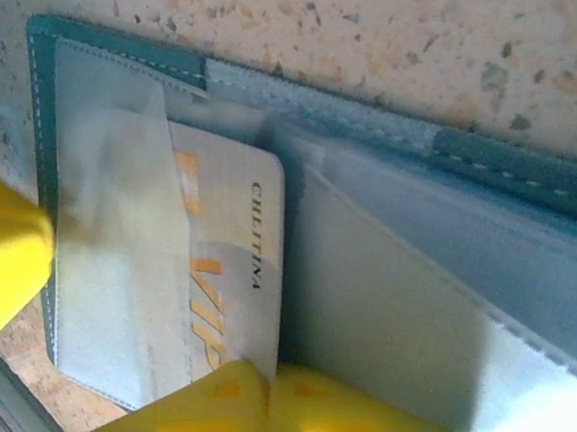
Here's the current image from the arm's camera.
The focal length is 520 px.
larger camera distance the silver-grey credit card at x=233, y=233 or pixel x=504, y=316: The silver-grey credit card at x=233, y=233
the silver-grey credit card at x=233, y=233–pixel x=95, y=48 distance: 5.2 cm
estimated depth of pixel x=324, y=293: 8.5 cm
